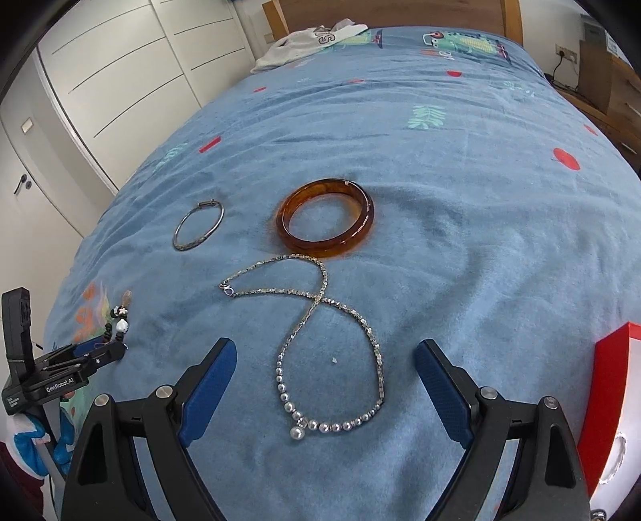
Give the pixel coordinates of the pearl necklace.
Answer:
(320, 360)

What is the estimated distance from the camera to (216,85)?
3.617 ft

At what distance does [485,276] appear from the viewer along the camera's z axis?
0.430ft

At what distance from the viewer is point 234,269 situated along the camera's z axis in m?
0.185

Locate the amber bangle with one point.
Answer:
[325,216]

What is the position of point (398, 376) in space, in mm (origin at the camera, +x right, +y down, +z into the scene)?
(37, 53, 114)

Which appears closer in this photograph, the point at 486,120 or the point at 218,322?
the point at 218,322

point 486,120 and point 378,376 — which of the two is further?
point 486,120

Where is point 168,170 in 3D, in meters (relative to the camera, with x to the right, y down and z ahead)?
(-0.297, -0.194, 0.366)

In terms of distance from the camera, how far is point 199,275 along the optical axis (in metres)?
0.194

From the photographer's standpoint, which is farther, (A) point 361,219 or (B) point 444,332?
(A) point 361,219

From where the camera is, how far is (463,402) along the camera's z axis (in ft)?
0.212

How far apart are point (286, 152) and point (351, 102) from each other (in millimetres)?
167

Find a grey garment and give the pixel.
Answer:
(308, 40)

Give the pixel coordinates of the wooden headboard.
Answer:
(393, 12)

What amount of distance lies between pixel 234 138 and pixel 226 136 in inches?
1.40

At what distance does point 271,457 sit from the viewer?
0.108 metres

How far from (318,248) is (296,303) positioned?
42 millimetres

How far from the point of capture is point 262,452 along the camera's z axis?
11.1cm

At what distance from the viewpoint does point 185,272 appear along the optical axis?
0.667 ft

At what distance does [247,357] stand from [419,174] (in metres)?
0.198
